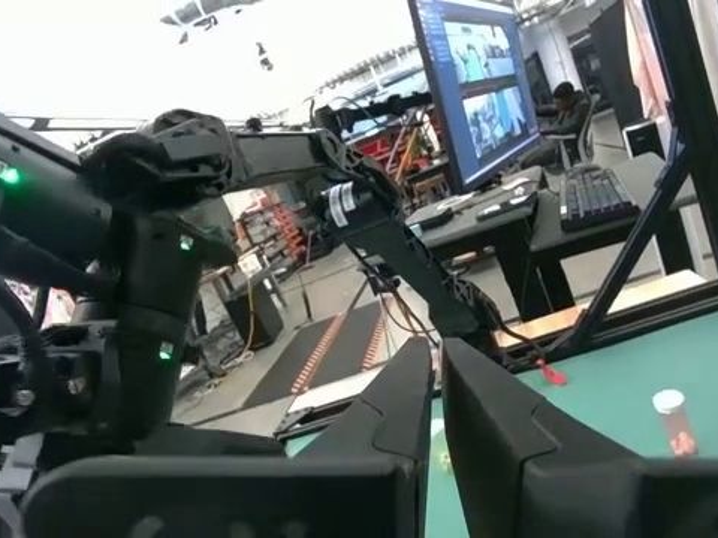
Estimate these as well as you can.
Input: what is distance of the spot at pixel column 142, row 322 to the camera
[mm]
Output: 248 mm or so.
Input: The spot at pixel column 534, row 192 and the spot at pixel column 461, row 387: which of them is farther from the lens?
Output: I'd go with the spot at pixel column 534, row 192.
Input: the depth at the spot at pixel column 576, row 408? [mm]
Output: That's 576 mm.
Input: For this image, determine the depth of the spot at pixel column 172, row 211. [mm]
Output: Around 274 mm.
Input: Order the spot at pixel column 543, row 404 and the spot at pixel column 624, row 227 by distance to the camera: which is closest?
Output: The spot at pixel column 543, row 404 is nearer.
